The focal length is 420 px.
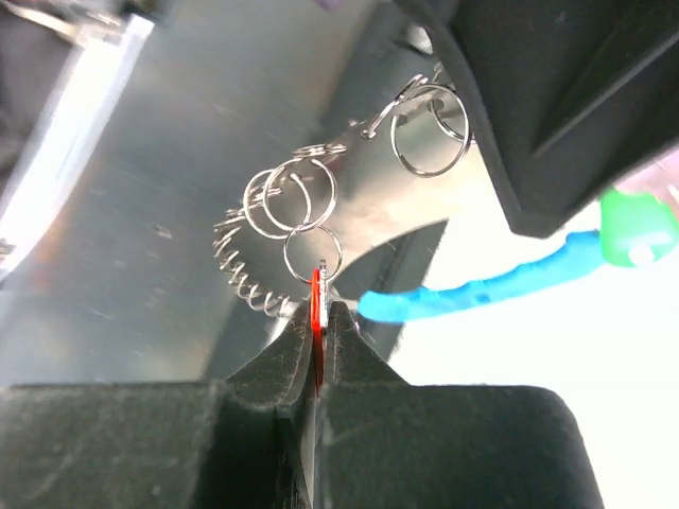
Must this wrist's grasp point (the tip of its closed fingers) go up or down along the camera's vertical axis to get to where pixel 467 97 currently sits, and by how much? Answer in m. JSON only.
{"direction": "up", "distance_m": 0.050}

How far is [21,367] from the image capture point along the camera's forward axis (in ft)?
1.646

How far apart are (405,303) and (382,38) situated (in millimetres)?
303

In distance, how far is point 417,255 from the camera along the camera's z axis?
1.098ft

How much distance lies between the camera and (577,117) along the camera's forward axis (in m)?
0.085

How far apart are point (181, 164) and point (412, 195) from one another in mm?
402

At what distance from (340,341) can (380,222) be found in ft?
0.167

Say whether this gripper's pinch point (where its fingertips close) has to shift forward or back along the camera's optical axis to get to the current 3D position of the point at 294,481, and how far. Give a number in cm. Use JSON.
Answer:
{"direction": "back", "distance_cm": 8.2}

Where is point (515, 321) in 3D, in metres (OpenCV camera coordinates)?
(0.121, 0.046, 0.292)

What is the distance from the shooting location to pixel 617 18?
0.234 ft

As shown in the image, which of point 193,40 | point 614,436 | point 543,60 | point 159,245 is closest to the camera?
point 543,60

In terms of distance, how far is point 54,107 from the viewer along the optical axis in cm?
60.6

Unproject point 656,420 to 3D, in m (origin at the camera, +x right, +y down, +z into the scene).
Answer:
(0.189, 0.099, 0.248)

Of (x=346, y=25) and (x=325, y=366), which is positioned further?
(x=346, y=25)

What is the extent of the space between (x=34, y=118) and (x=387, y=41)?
2.129 feet

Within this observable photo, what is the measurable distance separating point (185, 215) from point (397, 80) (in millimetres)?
257

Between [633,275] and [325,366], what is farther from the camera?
[633,275]

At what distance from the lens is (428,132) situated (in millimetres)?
107

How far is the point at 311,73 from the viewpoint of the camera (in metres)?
0.418

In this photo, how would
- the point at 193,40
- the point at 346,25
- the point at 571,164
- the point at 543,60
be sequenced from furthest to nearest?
the point at 193,40
the point at 346,25
the point at 571,164
the point at 543,60

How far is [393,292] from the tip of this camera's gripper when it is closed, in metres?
0.194

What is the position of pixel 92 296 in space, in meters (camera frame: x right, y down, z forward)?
(-0.289, 0.046, 0.478)

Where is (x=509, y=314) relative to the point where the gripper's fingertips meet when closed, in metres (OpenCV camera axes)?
(0.125, 0.021, 0.146)

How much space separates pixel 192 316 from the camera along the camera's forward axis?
0.411 meters

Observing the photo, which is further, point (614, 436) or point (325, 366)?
point (614, 436)

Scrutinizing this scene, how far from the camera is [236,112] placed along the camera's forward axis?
1.472ft

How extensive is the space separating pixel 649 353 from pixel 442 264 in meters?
0.142
